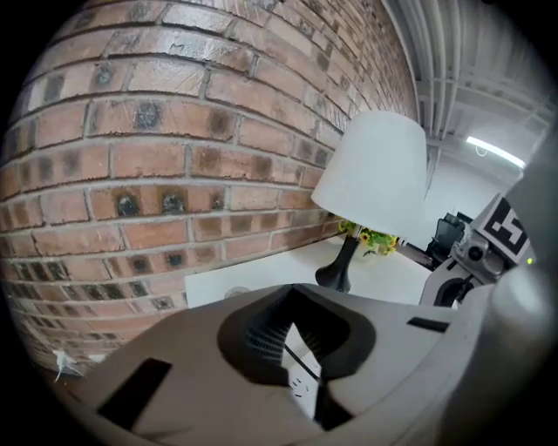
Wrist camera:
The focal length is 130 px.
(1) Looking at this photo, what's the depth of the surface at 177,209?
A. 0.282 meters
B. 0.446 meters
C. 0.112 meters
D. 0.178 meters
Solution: D
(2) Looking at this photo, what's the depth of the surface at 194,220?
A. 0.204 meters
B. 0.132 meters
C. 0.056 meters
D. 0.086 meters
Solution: A
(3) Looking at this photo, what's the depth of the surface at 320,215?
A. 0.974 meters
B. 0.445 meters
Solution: B
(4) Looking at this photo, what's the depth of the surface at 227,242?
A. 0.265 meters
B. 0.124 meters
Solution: A
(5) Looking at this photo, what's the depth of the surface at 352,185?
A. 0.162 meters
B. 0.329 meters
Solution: A
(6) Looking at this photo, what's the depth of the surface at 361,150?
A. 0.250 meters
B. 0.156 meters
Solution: B
